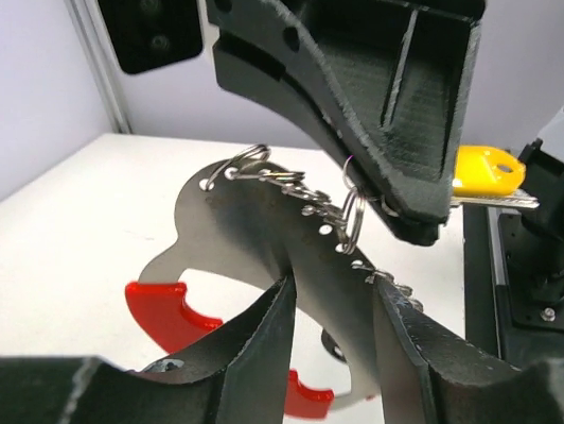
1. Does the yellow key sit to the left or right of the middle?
Right.
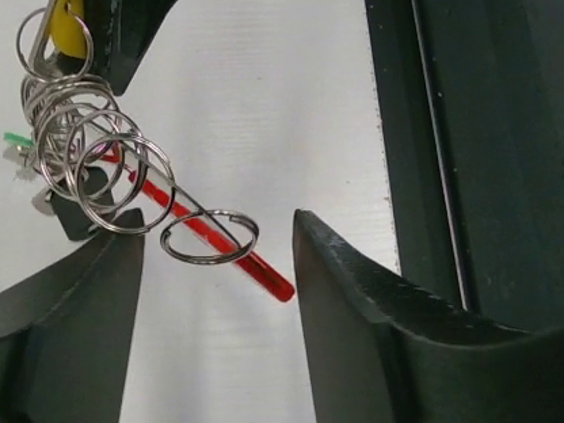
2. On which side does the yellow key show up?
Left.
